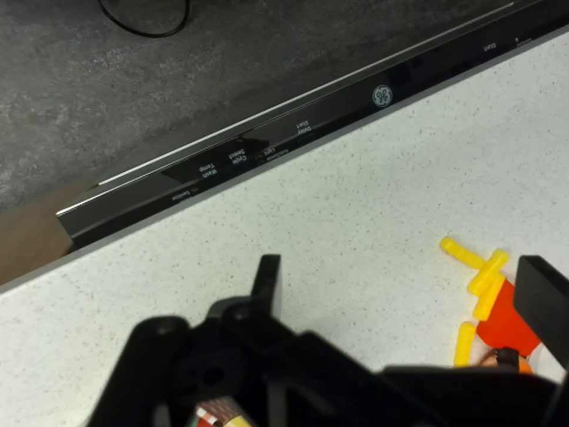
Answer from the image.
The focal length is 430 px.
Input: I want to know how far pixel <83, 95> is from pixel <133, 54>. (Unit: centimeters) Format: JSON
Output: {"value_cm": 15.7}
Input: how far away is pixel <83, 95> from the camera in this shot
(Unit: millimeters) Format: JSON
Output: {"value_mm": 1111}
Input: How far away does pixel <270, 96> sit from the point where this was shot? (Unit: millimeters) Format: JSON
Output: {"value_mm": 1209}
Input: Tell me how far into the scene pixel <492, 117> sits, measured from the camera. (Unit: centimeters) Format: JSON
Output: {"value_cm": 38.8}
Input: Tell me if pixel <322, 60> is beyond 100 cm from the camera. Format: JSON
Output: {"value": true}
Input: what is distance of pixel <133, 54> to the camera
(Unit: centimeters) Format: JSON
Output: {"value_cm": 111.0}
